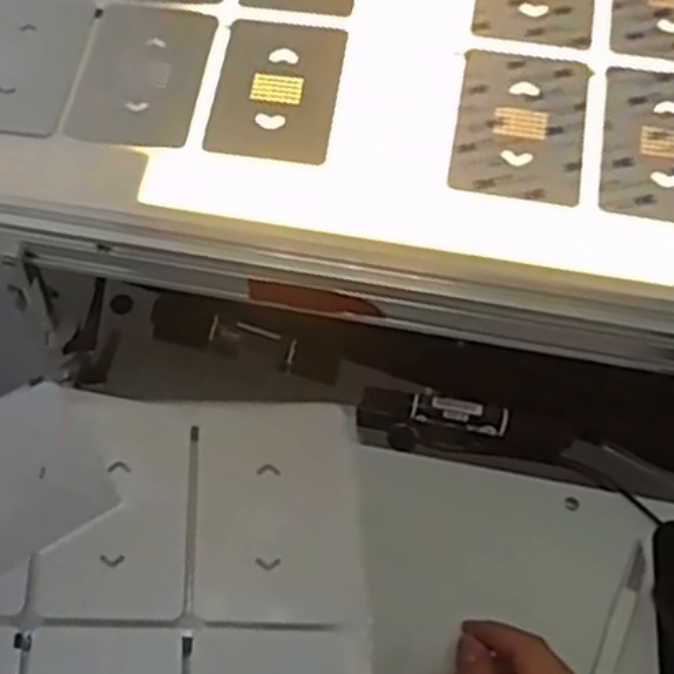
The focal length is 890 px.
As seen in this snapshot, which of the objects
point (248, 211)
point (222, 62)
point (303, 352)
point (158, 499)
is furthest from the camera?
point (303, 352)

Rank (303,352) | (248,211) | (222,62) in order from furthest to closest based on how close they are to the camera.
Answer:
1. (303,352)
2. (222,62)
3. (248,211)

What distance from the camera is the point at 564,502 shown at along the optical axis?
0.611m

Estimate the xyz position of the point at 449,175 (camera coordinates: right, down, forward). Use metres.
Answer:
(0.060, -0.089, 0.534)

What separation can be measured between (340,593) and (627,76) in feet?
1.165

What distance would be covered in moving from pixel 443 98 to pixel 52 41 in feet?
0.811

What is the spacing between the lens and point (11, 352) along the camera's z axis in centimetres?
43.8

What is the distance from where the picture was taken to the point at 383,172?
1.746 feet

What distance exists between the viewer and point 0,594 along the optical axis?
43.3 centimetres

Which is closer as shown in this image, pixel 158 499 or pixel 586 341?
pixel 158 499

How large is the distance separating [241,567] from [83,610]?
0.281 feet

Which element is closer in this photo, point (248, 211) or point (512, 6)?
point (248, 211)

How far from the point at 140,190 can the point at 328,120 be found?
0.119 meters

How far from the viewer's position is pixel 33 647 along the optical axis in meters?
0.420

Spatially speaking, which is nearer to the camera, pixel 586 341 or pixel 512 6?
pixel 586 341

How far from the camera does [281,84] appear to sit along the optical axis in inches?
22.21

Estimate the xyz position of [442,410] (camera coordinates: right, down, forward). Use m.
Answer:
(0.068, 0.051, 0.611)

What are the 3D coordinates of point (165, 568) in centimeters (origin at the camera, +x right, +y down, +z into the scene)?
(-9.0, 12.2, 44.8)

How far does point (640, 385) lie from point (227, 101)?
328mm

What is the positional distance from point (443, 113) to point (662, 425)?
0.257 m

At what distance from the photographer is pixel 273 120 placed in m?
0.549

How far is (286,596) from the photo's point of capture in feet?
1.476

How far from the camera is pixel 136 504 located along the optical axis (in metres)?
0.463
